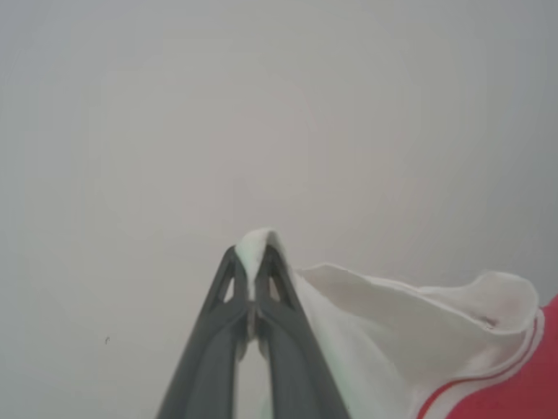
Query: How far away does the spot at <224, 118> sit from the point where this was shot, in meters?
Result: Depth: 0.352 m.
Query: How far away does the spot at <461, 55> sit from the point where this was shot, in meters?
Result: I'd estimate 0.369 m.
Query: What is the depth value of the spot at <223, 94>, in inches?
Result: Depth: 13.8 in.
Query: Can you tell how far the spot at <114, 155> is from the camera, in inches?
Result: 13.8 in from the camera.
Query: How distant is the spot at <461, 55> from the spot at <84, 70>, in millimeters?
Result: About 390 mm.
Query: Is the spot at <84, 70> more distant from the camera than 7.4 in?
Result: yes
